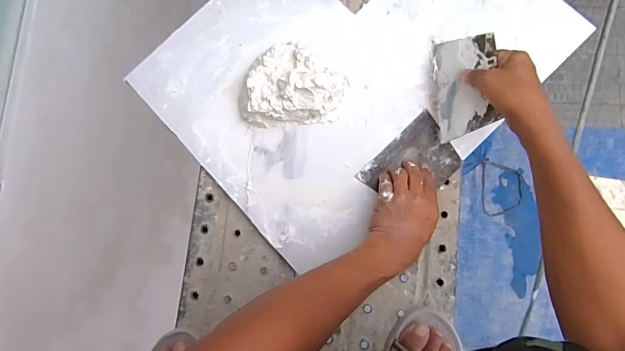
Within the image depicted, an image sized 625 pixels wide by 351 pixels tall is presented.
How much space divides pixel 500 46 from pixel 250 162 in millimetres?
464

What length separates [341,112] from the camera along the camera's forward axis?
62.4cm

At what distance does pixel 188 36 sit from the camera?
2.205 feet

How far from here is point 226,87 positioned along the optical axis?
65.6 cm

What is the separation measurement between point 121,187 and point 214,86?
0.986 m

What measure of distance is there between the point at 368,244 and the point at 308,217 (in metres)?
0.145

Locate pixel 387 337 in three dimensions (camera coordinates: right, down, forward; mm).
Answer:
(116, 247, 603)

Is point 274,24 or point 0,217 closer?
point 274,24

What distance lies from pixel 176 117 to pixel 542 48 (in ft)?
2.059

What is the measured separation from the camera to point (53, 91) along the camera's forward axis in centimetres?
108.7

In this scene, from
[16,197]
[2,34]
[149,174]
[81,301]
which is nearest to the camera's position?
[2,34]

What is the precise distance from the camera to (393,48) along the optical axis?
63.2 cm

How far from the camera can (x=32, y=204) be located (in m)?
1.053

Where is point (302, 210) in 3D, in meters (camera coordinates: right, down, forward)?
(-0.015, 0.055, 0.618)

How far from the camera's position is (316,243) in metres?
0.612

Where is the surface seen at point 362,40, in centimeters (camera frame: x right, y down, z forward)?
(8.6, -23.4, 63.7)

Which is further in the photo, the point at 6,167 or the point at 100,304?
the point at 100,304

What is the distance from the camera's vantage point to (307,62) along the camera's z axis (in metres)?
0.586

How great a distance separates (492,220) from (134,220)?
7.358 feet

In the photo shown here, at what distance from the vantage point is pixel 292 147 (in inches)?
24.84

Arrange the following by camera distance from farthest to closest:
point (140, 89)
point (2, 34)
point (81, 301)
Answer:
point (81, 301)
point (2, 34)
point (140, 89)

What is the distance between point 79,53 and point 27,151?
0.347 meters

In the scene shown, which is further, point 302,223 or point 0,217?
point 0,217
